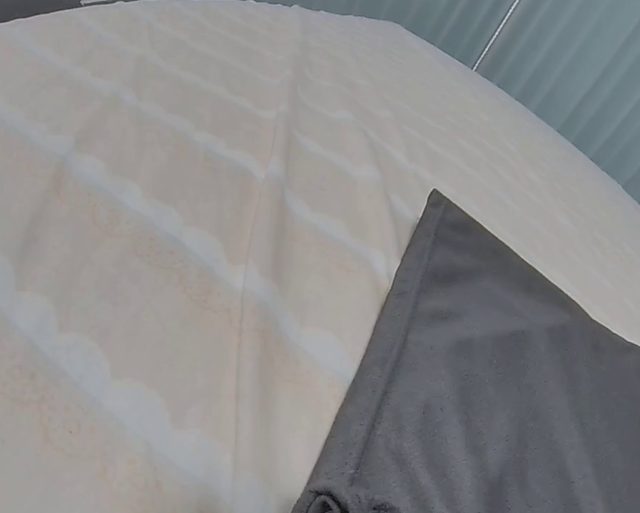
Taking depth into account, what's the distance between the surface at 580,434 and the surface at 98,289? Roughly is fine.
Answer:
About 261 millimetres apart.
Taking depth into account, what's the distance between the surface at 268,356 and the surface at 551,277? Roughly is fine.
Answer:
About 274 millimetres apart.
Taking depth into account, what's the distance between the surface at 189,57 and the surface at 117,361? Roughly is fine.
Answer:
About 322 millimetres apart.
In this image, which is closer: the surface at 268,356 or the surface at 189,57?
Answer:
Should be the surface at 268,356.
